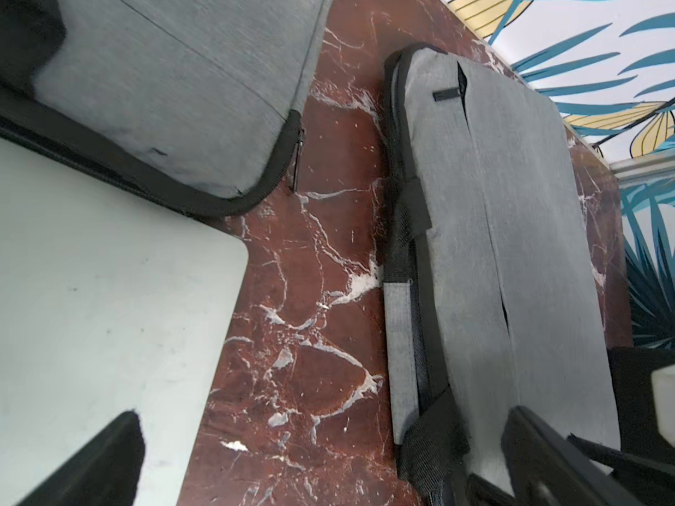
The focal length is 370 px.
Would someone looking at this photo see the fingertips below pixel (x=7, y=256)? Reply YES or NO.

YES.

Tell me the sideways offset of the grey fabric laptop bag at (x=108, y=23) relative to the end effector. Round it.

My estimate is 10cm to the left.

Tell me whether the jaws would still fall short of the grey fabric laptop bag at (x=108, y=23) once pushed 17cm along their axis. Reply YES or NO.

NO

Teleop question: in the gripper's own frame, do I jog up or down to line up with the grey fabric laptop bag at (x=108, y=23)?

Shift up.

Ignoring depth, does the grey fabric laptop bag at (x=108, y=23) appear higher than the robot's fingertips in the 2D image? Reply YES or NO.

YES.

